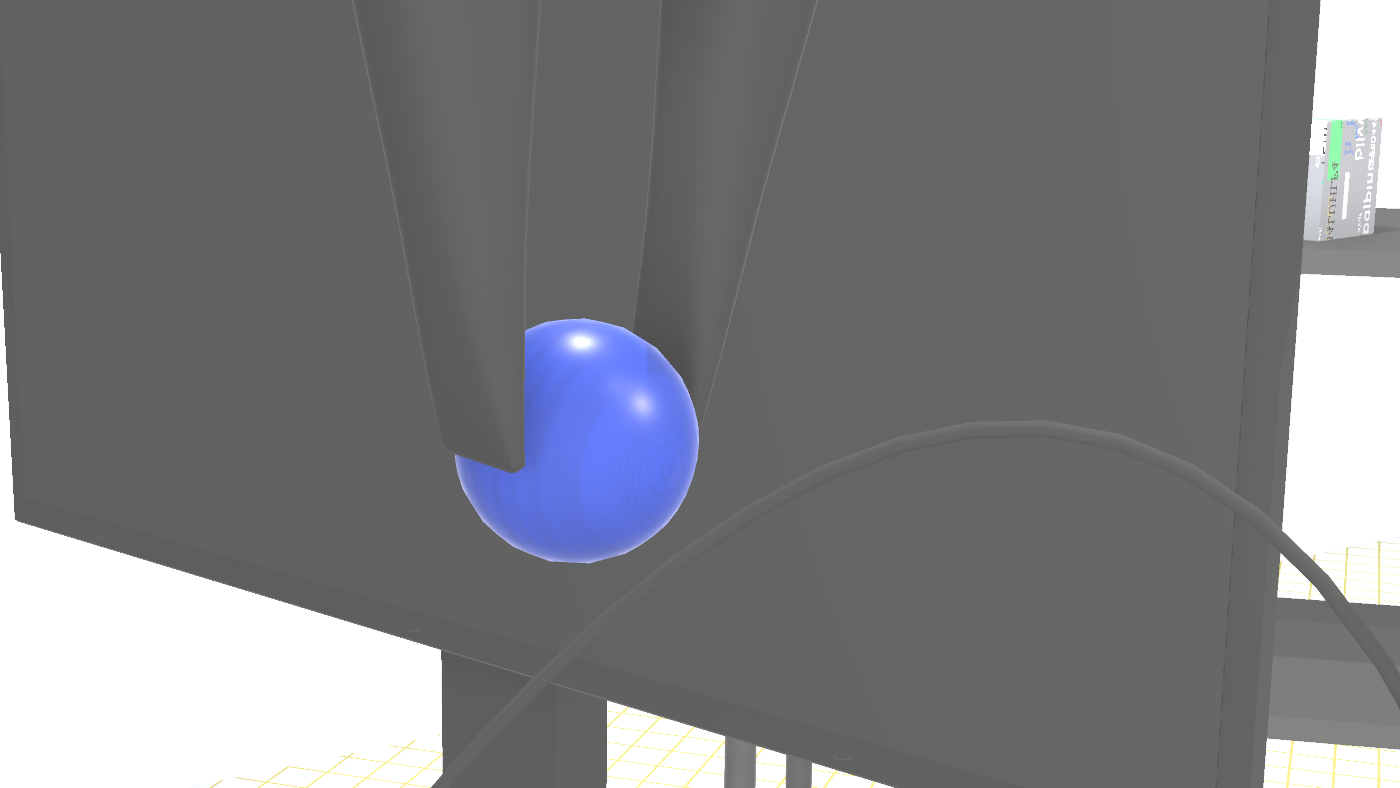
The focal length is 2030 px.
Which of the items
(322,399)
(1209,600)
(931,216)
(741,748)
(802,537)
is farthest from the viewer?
(741,748)

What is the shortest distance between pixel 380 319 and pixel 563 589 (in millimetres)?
115

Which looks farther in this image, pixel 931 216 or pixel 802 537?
pixel 802 537

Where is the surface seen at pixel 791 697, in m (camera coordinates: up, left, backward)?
(-0.089, -0.027, -0.596)

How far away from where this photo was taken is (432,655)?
2.743 metres

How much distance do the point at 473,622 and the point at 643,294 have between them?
1.161ft

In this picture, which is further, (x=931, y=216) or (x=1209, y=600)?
(x=931, y=216)

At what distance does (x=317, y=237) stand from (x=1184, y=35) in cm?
32.8

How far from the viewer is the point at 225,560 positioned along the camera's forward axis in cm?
76.1

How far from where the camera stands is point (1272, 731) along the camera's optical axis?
4.018ft

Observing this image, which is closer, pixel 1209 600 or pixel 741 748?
pixel 1209 600

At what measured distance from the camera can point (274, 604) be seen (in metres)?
2.602

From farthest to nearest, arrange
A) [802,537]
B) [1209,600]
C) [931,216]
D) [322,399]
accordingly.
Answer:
[322,399], [802,537], [931,216], [1209,600]

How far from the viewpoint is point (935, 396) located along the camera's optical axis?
1.803 feet

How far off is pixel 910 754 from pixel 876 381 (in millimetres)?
106

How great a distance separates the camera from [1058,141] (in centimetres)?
51.5

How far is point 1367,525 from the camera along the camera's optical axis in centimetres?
380.0

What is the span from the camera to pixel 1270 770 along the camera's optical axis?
8.816ft

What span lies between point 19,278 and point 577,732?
1.031 ft

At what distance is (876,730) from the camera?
578mm

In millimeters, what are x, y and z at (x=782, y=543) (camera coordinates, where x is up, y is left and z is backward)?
(-43, -24, -590)

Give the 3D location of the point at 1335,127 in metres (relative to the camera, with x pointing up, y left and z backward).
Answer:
(0.156, -0.373, -1.191)

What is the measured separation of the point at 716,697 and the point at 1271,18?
26.2 cm
